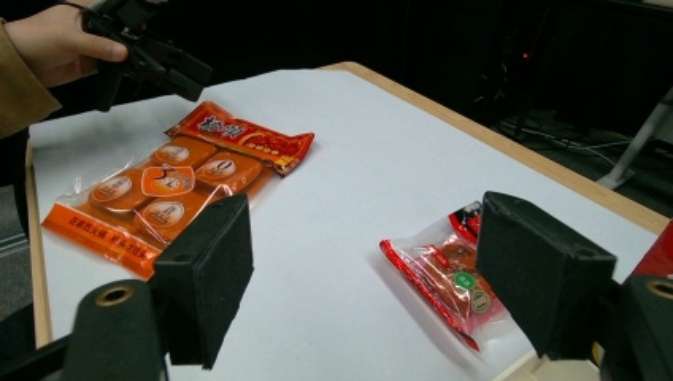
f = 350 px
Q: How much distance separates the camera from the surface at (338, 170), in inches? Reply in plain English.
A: Looking through the camera, the surface at (338, 170) is about 16.6 inches away.
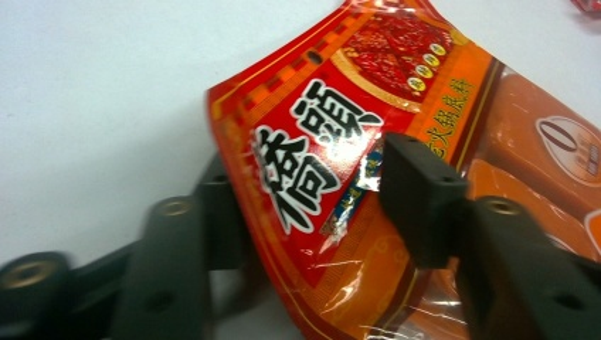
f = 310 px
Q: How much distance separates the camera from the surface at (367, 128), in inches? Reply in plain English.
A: Looking through the camera, the surface at (367, 128) is about 4.7 inches away.
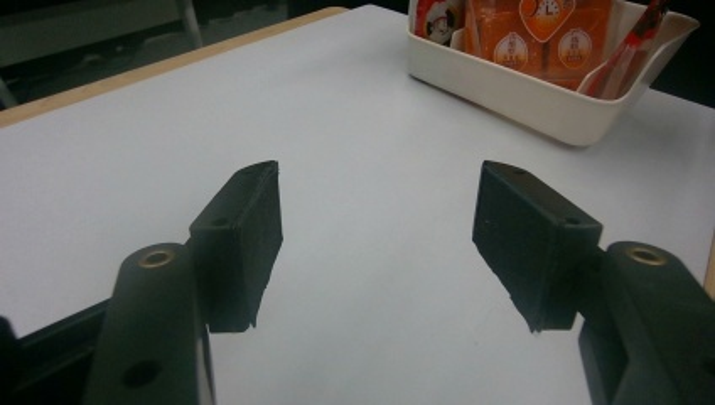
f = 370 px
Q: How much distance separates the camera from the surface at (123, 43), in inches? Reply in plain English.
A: Looking through the camera, the surface at (123, 43) is about 72.1 inches away.
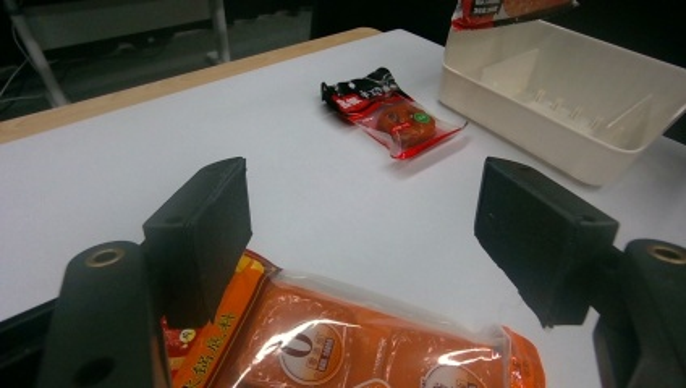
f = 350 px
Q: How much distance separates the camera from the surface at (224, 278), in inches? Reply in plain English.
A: Looking through the camera, the surface at (224, 278) is about 3.4 inches away.
